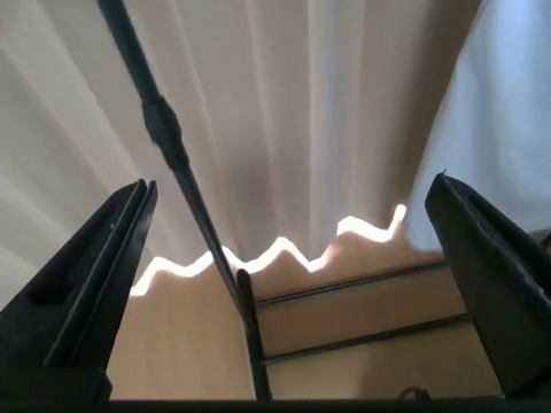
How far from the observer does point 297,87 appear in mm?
594

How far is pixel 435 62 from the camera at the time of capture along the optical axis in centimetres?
61.3

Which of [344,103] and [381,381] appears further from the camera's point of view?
[381,381]

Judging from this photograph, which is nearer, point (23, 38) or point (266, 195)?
point (23, 38)

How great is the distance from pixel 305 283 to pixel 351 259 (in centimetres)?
16.0

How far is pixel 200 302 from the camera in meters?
1.118

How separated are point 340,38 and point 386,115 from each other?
0.194 metres

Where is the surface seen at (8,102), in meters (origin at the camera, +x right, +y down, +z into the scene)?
(-0.388, -0.151, 0.525)

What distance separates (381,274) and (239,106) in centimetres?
72.8

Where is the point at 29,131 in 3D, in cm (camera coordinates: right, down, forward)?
(-39.0, -11.9, 57.5)

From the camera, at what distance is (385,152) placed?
77.8 cm

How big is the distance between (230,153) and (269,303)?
559 millimetres

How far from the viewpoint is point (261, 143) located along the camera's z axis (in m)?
0.685

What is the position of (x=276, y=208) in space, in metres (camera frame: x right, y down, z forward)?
(0.001, 0.004, 0.866)

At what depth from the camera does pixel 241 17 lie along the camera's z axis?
480 millimetres

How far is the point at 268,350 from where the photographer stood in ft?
3.403

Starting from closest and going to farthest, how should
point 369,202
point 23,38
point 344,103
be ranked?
point 23,38
point 344,103
point 369,202

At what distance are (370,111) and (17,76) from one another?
55.4cm

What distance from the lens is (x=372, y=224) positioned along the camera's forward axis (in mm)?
1017

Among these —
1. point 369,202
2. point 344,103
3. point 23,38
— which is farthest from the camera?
point 369,202

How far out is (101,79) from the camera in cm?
52.1

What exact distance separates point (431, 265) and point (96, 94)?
3.215ft

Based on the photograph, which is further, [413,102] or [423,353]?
[423,353]
